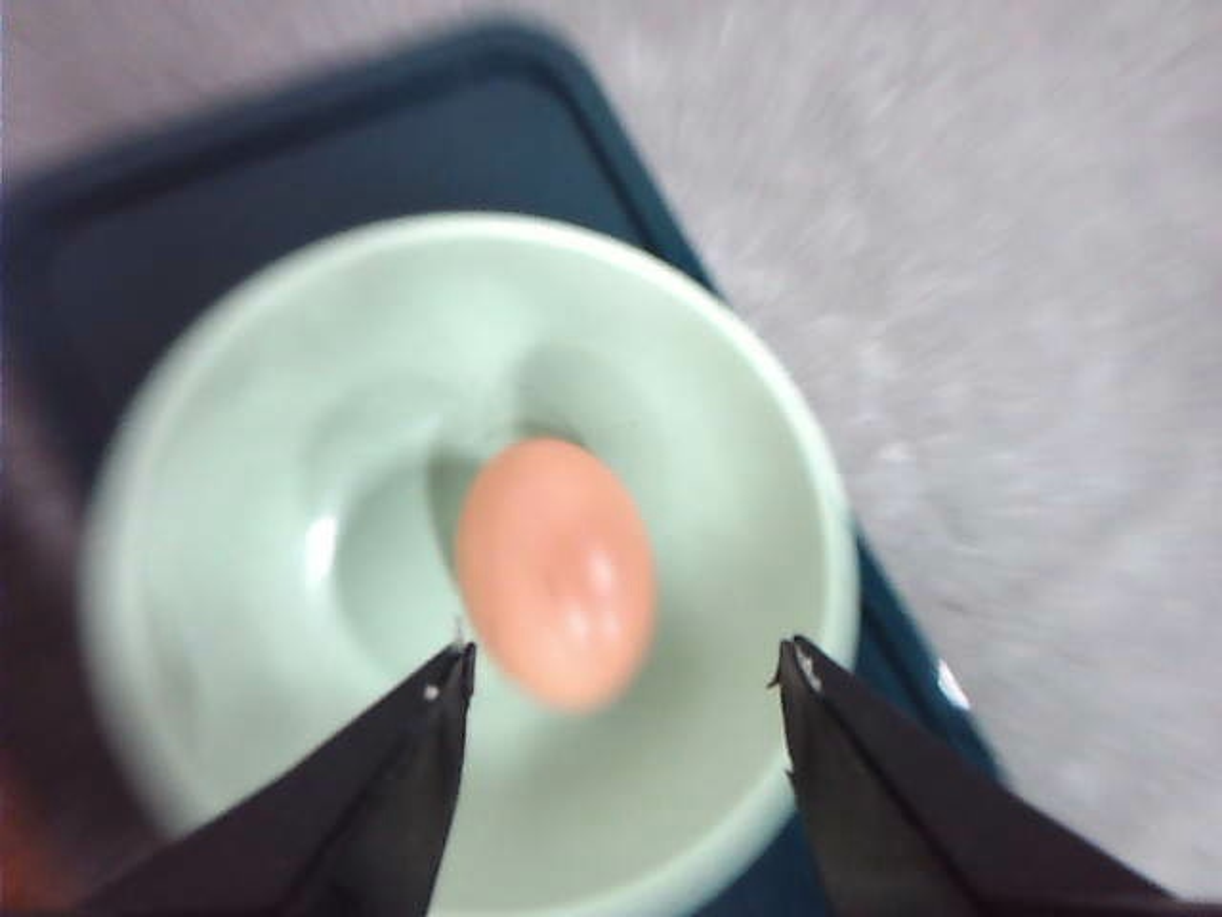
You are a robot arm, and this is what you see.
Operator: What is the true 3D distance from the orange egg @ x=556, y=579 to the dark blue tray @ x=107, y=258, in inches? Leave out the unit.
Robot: 5.3
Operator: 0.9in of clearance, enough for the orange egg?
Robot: No
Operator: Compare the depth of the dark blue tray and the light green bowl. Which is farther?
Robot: dark blue tray
